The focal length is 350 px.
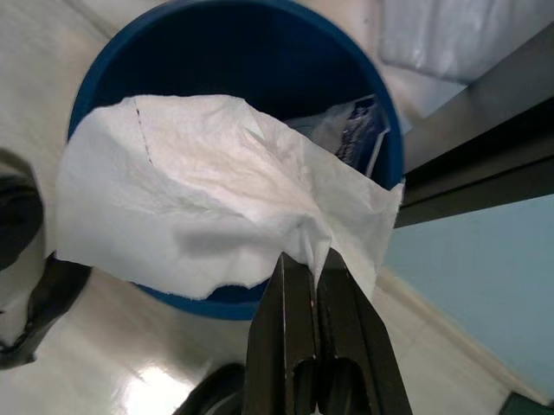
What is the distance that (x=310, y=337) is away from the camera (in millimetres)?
67

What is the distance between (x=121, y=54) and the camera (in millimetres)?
284

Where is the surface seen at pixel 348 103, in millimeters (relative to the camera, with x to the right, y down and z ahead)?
(76, -108, 382)

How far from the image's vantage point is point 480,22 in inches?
15.80

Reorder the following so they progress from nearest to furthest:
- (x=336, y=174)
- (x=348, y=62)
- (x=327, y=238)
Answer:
(x=327, y=238) < (x=336, y=174) < (x=348, y=62)

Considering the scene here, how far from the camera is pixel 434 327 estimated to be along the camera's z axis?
66.5cm

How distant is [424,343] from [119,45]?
674 mm

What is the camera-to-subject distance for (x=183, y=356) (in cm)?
56.7

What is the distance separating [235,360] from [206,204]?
1.726ft

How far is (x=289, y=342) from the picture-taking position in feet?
0.212

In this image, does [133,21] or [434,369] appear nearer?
[133,21]

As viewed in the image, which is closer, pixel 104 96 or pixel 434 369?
pixel 104 96

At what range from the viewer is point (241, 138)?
0.417ft

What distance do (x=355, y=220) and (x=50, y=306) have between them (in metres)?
0.518

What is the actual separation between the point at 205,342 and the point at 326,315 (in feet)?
1.828

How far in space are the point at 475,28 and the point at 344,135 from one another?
0.210 metres

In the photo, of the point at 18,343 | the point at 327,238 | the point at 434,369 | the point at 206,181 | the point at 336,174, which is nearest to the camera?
the point at 327,238

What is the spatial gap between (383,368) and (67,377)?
2.043ft

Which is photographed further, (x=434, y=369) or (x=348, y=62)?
(x=434, y=369)

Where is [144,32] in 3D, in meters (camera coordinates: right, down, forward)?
(-0.109, -0.139, 0.289)

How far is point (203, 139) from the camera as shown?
128 millimetres

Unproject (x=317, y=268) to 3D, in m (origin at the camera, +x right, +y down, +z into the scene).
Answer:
(0.009, 0.016, 0.085)

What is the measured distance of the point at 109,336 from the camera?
55.3 centimetres
